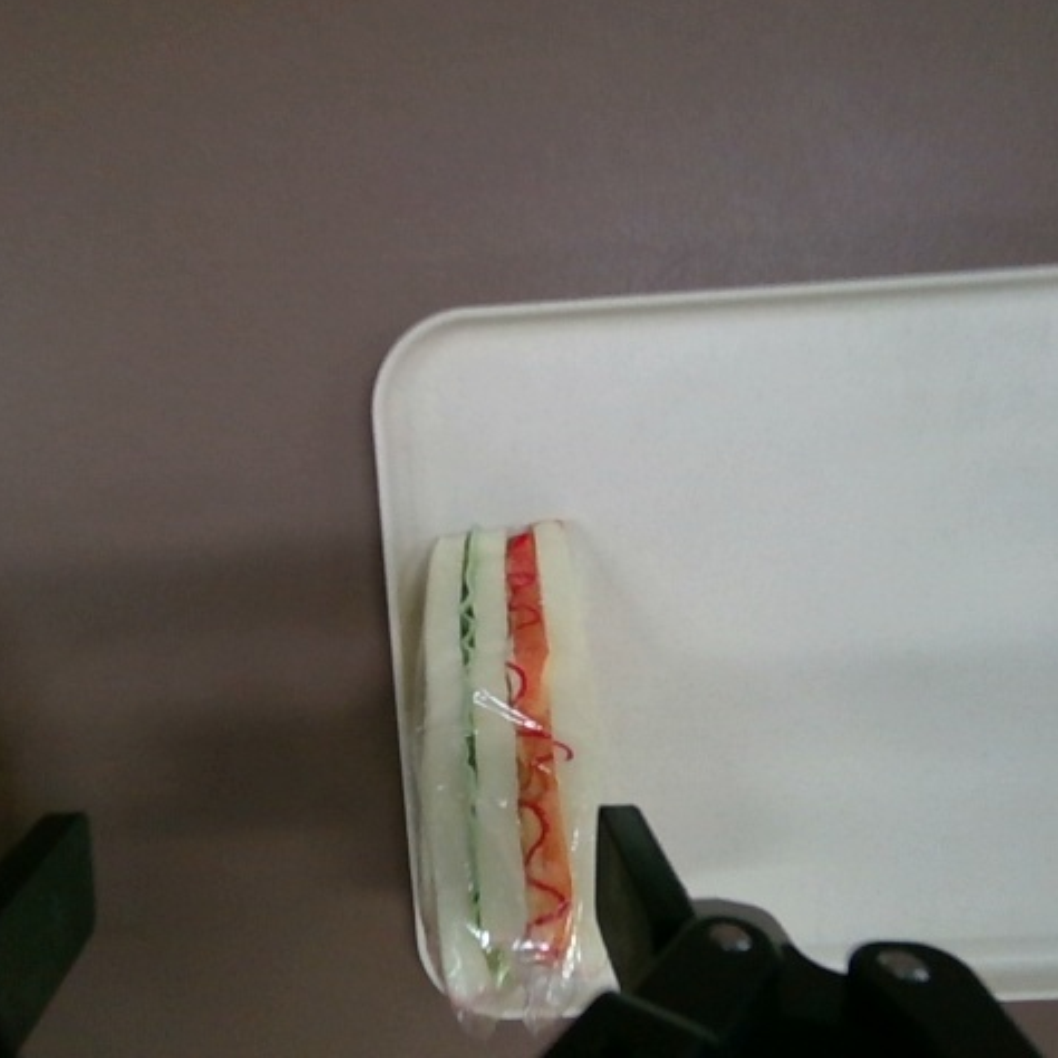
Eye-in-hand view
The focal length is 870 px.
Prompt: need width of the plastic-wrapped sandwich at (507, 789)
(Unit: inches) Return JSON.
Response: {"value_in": 2}

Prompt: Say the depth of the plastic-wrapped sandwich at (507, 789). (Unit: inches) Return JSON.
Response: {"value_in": 10}

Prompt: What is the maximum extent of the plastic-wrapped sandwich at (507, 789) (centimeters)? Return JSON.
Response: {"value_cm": 16}

